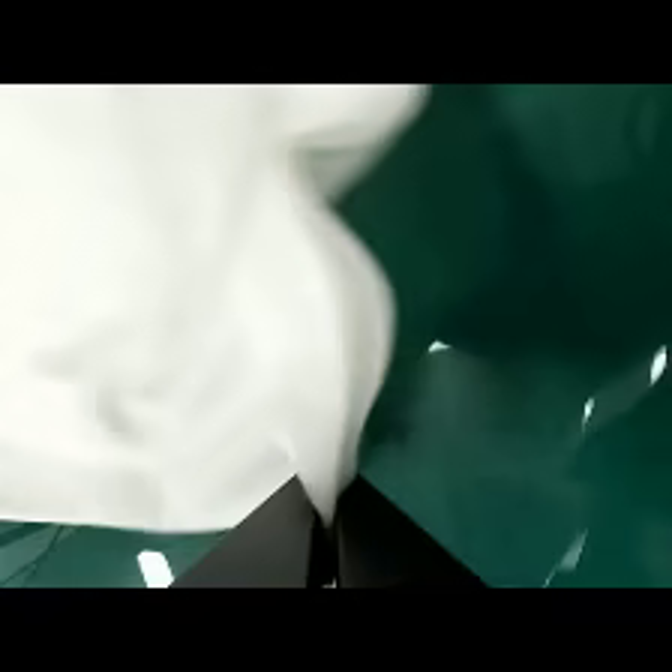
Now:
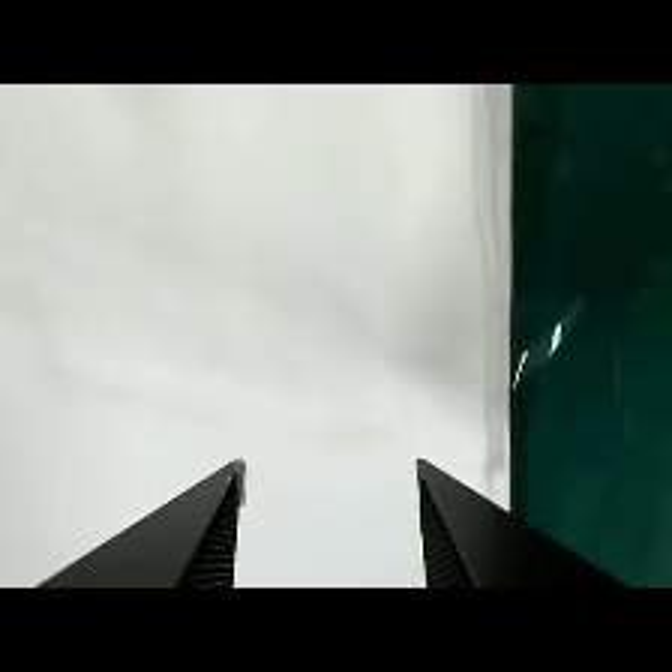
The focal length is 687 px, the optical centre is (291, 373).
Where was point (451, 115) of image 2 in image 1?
out of view
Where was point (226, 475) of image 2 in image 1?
on the gripper
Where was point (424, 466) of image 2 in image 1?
on the gripper
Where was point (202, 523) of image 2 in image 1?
on the gripper
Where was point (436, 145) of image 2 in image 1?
out of view
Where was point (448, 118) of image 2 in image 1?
out of view
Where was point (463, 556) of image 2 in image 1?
on the gripper
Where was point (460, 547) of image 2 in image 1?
on the gripper
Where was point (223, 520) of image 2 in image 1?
on the gripper
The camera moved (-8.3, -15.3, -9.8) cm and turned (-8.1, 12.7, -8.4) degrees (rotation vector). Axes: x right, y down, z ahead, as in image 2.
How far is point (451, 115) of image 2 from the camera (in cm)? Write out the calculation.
In image 1: out of view, so can't triangulate
Depth by eye ≈ 19.5 cm
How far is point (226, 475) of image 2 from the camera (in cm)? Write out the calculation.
In image 1: it moves with the camera, so can't triangulate
Depth by eye ≈ 15.6 cm
